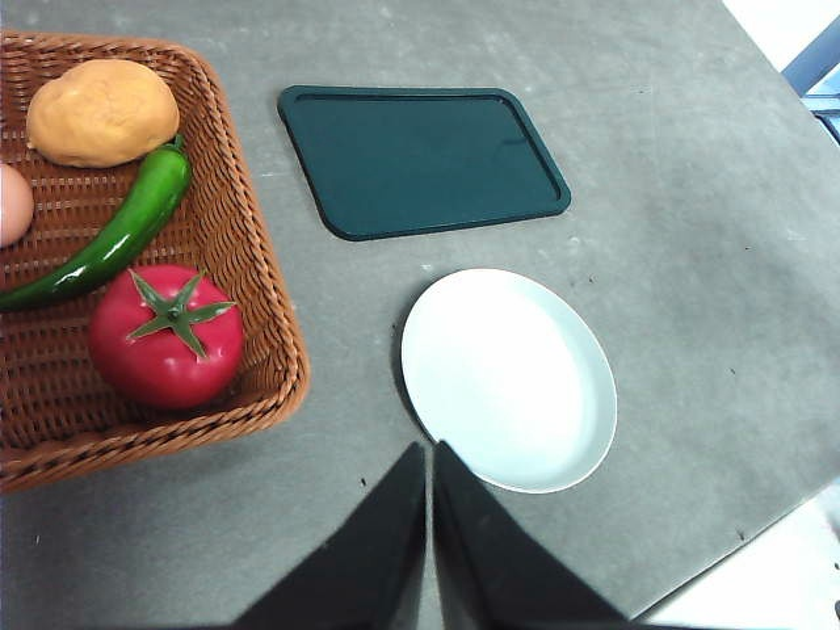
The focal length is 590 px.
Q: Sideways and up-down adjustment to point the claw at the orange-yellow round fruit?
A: Adjust 8.1 inches to the left and 2.3 inches up.
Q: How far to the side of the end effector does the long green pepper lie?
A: It comes to 7.7 inches to the left.
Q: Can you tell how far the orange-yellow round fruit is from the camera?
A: Somewhere near 14.8 inches.
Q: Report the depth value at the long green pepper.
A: Approximately 14.7 inches.
